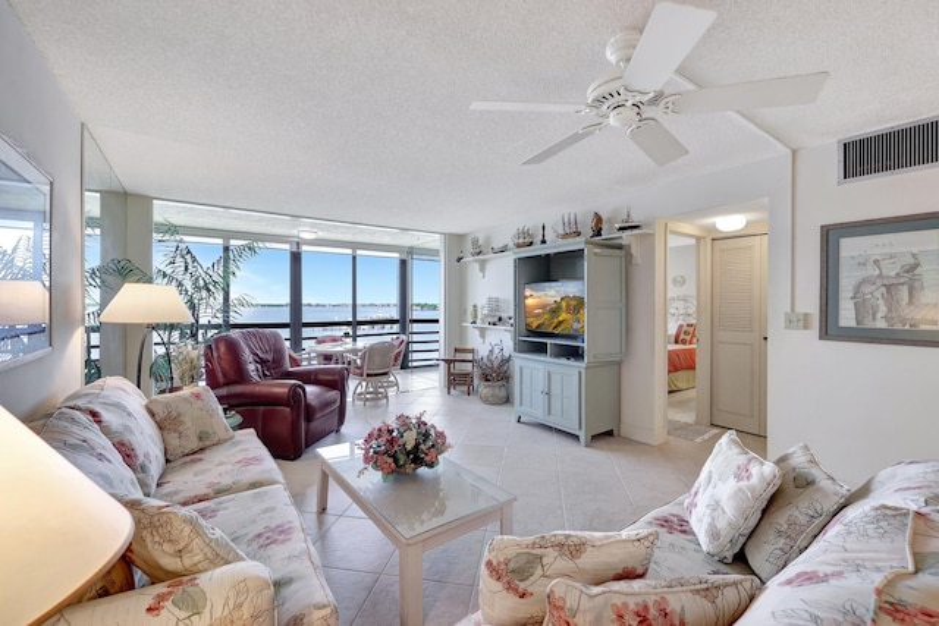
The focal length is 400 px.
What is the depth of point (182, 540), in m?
1.026
